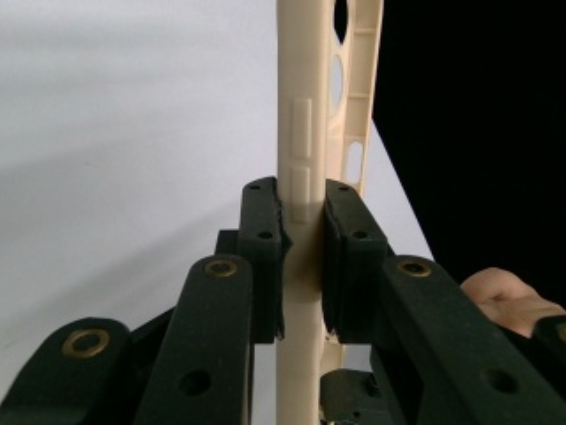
[request] Find the depth of point (x=71, y=123). Measure in inches.
[reply] about 7.7 in
[request] How far from the camera would you say point (x=259, y=61) is? Measure in inches.
[reply] about 13.5 in
[request] From where this photo was taken, how far away is point (x=124, y=126)? Measure in inches.
[reply] about 8.7 in
